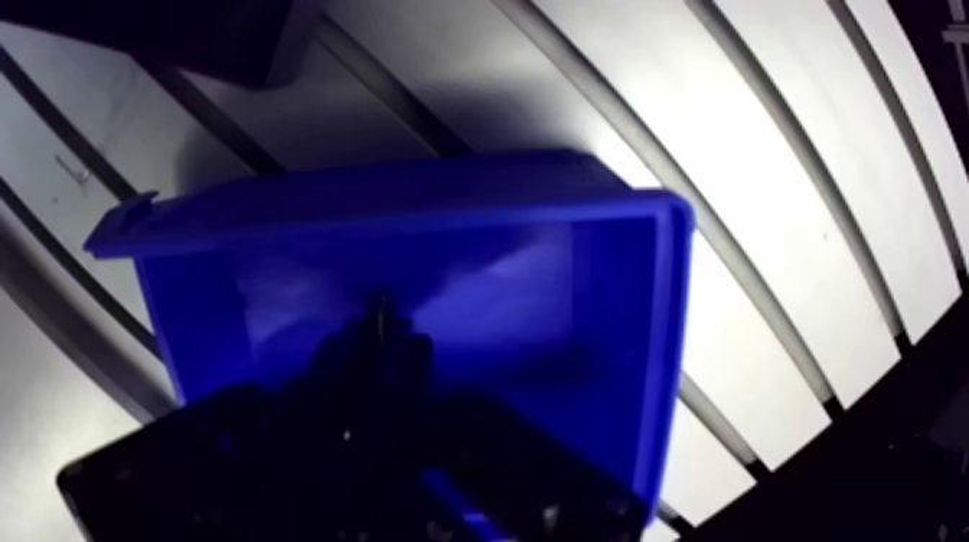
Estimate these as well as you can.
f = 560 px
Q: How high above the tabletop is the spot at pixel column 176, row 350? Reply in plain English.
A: The spot at pixel column 176, row 350 is 3.4 cm above the tabletop.
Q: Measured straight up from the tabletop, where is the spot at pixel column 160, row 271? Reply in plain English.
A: The spot at pixel column 160, row 271 is 3.1 cm above the tabletop.
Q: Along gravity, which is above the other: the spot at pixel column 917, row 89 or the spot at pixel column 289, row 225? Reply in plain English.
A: Of the spot at pixel column 917, row 89 and the spot at pixel column 289, row 225, the spot at pixel column 289, row 225 is higher.
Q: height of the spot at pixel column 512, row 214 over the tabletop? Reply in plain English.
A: Measured up from the tabletop, the spot at pixel column 512, row 214 is at 7.6 cm.
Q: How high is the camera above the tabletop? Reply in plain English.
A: The camera is 18.6 cm above the tabletop.
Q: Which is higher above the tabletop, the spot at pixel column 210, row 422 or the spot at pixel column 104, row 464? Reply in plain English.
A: Of the spot at pixel column 210, row 422 and the spot at pixel column 104, row 464, the spot at pixel column 104, row 464 is higher.
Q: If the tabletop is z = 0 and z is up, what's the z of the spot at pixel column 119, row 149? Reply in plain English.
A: Measured up from the tabletop, the spot at pixel column 119, row 149 is at 0.0 cm.
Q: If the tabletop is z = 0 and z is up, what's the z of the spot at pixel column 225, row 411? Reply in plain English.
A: Relative to the tabletop, the height of the spot at pixel column 225, row 411 is 8.7 cm.
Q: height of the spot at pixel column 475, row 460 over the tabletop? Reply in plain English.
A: Relative to the tabletop, the height of the spot at pixel column 475, row 460 is 9.2 cm.
